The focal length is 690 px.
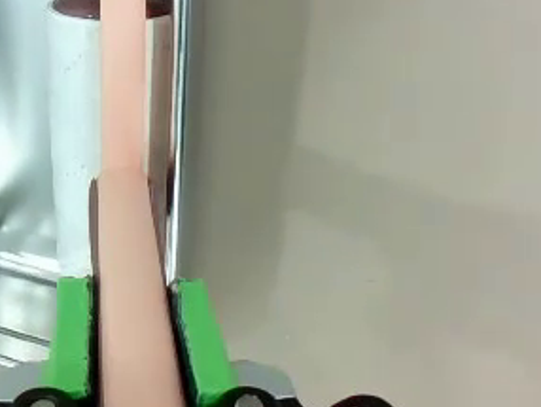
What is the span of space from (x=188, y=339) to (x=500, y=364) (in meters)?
0.190

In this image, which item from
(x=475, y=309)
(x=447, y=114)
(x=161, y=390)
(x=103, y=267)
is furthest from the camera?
(x=475, y=309)

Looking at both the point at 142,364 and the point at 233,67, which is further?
the point at 233,67

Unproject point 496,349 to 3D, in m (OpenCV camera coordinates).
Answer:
(0.095, 0.060, 0.271)

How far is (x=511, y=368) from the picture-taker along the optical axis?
27.4 centimetres

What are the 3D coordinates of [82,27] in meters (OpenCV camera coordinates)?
(-0.054, -0.051, 0.189)

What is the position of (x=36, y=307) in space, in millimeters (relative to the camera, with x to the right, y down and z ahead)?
(-98, 45, 277)

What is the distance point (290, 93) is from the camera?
0.241 m

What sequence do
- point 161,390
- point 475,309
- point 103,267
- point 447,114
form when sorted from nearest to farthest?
point 161,390, point 103,267, point 447,114, point 475,309

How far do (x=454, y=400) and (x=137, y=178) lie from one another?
0.188 metres

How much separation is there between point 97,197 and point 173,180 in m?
0.036

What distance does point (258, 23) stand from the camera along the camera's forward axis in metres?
0.232

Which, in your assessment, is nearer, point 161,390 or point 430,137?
point 161,390

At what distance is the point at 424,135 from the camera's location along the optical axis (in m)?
0.238

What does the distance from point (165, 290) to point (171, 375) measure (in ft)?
0.086

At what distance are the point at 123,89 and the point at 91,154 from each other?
44mm

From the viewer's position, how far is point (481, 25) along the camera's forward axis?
218 millimetres

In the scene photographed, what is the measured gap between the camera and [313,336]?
0.285 meters

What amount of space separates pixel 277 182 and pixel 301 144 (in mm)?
18

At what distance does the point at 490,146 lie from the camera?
0.236 metres

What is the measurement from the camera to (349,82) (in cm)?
23.5

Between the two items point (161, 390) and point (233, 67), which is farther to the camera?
point (233, 67)

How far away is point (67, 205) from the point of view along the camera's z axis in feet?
0.711
